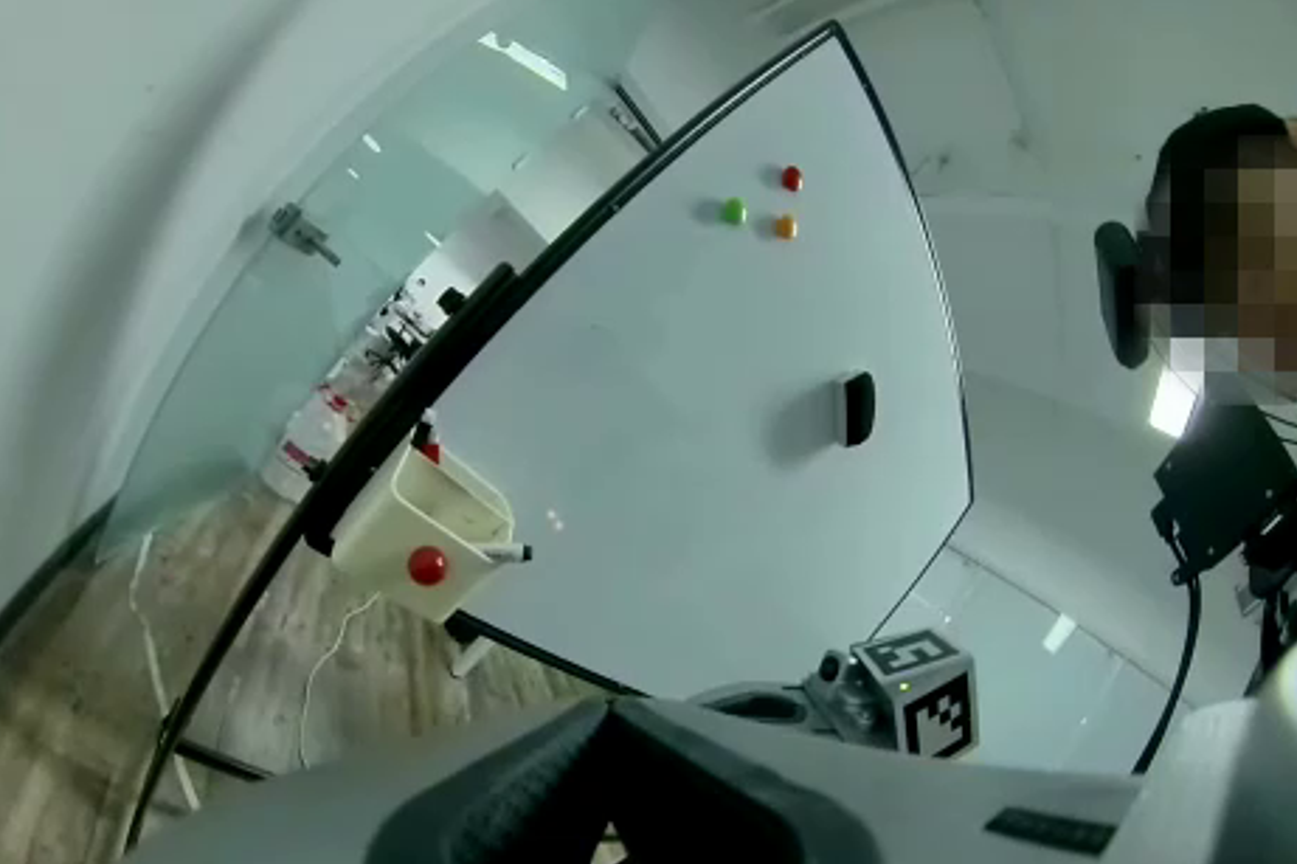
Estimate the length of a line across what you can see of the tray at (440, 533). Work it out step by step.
Physical span ~ 11.6 cm
Edges: (367, 489), (481, 580)
Span in pixels = sqrt((481 - 367)**2 + (580 - 489)**2) = 146 px
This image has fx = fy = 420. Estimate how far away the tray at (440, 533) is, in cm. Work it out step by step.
Distance = focal length * physical span / span in pixels = 420 * 11.6 / 146 = 33.4 cm
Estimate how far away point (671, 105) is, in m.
1.475
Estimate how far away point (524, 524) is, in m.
0.458
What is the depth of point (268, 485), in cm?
155.3
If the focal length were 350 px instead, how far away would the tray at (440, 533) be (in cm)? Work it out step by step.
Distance = focal length * physical span / span in pixels = 350 * 11.6 / 146 = 27.8 cm
